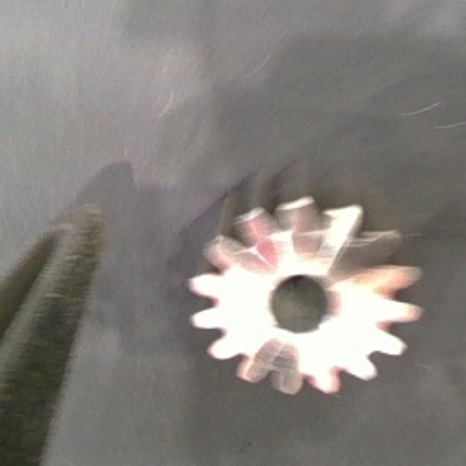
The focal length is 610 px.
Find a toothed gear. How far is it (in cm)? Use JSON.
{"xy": [307, 245], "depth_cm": 12.6}
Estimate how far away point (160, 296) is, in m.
0.166
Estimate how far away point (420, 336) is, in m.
0.170
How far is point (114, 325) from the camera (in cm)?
17.1
